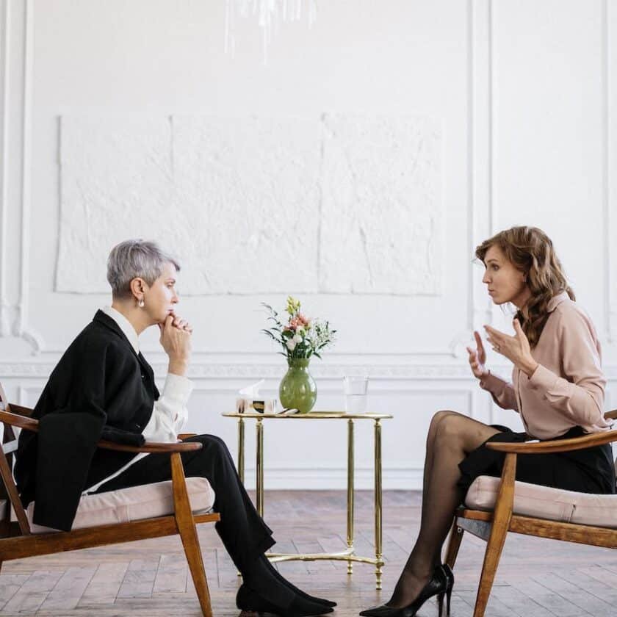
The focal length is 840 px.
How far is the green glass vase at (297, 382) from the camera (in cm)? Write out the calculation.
Opposite edges: (298, 358), (298, 413)
Actual size ≈ 21.0 cm
Size in pixels = 413 - 358 = 55 px
Distance = focal length × actual size / size in pixels = 840 × 21.0 / 55 = 320.7 cm
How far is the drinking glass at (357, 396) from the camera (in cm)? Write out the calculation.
Opposite edges: (355, 375), (355, 413)
Actual size ≈ 14.4 cm
Size in pixels = 413 - 375 = 38 px
Distance = focal length × actual size / size in pixels = 840 × 14.4 / 38 = 318.3 cm
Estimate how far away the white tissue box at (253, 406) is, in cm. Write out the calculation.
Opposite edges: (236, 405), (276, 405)
Actual size ≈ 15.2 cm
Size in pixels = 276 - 236 = 40 px
Distance = focal length × actual size / size in pixels = 840 × 15.2 / 40 = 319.2 cm
